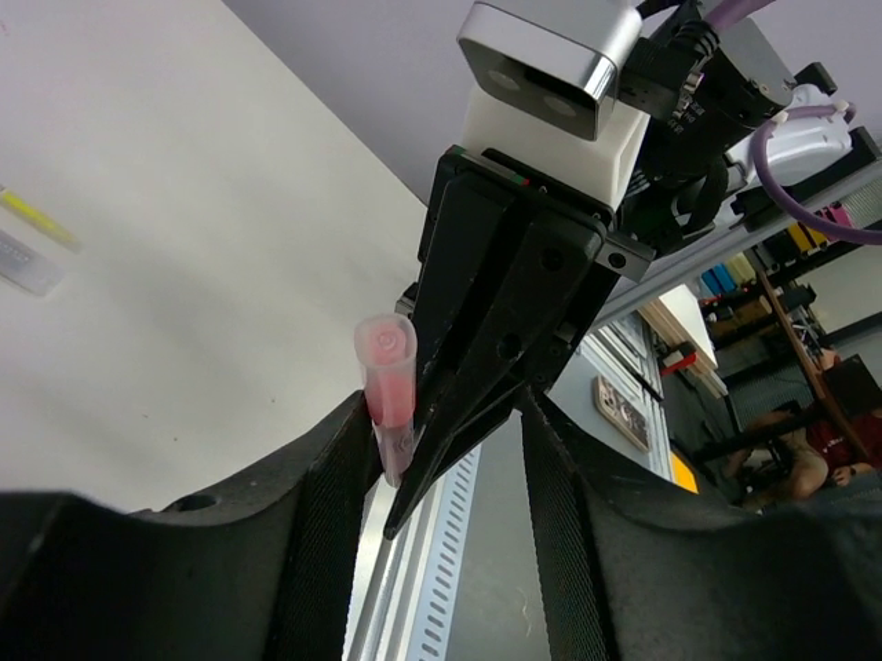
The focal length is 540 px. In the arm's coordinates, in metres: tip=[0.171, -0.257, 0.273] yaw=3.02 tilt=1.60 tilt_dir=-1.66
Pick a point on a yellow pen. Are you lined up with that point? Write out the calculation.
Yellow pen: at (10, 200)
Going straight down, the gripper lands at: (404, 424)
Gap right in the image ≈ -0.157 m
Gap up in the image ≈ 0.214 m
Image right, in the arm's axes = (cos(yaw), sin(yaw)) = (cos(3.02), sin(3.02)) = (-0.993, 0.121)
Image up, in the arm's axes = (-sin(yaw), cos(yaw)) = (-0.121, -0.993)
Move = gap right × image right + gap up × image up = -0.157 × (-0.993, 0.121) + 0.214 × (-0.121, -0.993) = (0.130, -0.231) m
Target = tip + move = (0.171, -0.257) + (0.130, -0.231) = (0.301, -0.488) m
Distance to move = √(0.130² + (-0.231)²) = 0.265 m
Lined up (within 0.02 m)? 0.265 ≥ 0.02, so no
